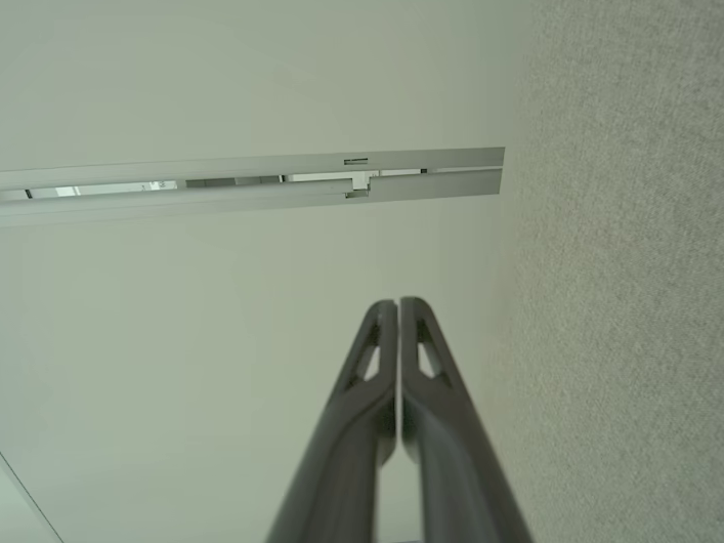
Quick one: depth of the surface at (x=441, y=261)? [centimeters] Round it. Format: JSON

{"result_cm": 84}

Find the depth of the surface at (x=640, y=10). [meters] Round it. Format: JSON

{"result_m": 0.20}

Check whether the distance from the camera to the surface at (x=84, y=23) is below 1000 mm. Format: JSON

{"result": true}

